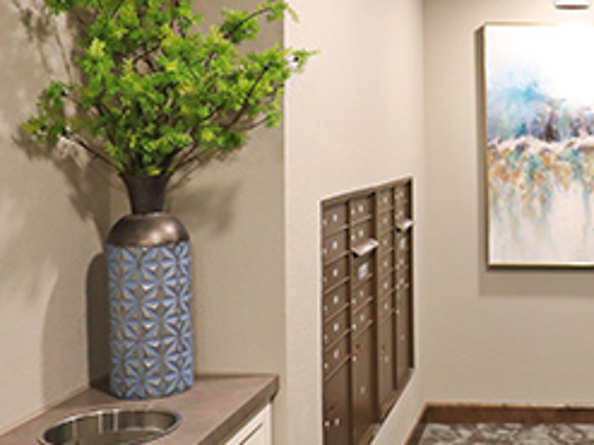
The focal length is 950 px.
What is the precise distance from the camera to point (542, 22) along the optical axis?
468 centimetres

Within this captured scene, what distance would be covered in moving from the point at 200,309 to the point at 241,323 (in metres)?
0.11

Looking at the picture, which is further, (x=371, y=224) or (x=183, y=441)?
(x=371, y=224)

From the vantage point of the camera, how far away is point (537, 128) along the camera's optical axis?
185 inches

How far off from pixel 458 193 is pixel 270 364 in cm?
254

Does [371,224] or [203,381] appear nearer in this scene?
[203,381]

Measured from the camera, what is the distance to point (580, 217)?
4.68m

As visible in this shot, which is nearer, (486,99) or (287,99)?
(287,99)

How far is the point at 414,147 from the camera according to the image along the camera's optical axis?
4606 mm

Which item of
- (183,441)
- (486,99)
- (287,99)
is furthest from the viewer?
(486,99)

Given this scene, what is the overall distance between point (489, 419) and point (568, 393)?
44 cm

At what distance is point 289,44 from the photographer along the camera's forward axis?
99.3 inches

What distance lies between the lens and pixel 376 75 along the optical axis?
144 inches

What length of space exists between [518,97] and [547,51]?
0.90 ft

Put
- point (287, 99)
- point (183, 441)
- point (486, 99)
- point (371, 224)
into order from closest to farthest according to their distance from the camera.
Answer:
point (183, 441), point (287, 99), point (371, 224), point (486, 99)

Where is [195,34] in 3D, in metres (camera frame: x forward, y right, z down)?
(2.25, -0.21, -0.42)

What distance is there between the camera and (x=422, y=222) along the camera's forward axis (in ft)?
15.8

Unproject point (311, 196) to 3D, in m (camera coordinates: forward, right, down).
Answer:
(2.76, 0.05, -0.07)

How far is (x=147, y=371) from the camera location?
233cm

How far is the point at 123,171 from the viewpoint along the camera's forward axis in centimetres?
235

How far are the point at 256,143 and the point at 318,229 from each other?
17.3 inches

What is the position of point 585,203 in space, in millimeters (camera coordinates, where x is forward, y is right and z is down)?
(4668, 1458, -97)

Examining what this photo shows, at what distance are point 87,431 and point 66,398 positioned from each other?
164mm
